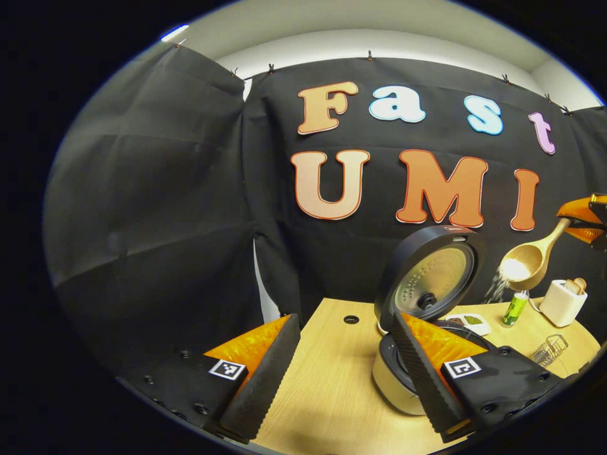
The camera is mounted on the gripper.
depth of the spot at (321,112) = 770 millimeters
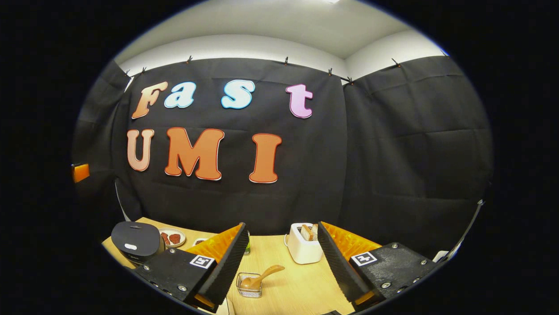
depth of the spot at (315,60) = 990 millimeters
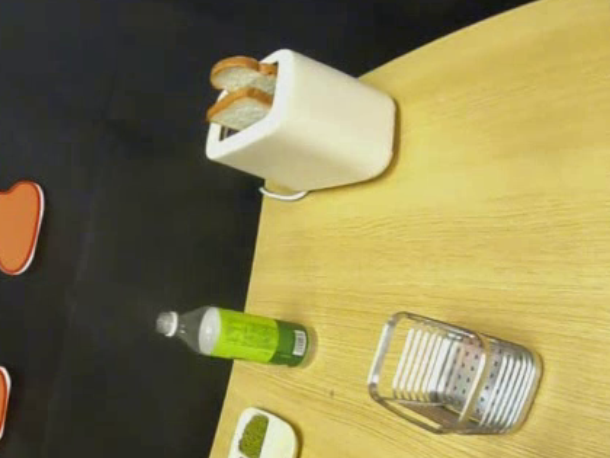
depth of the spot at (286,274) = 740 millimeters
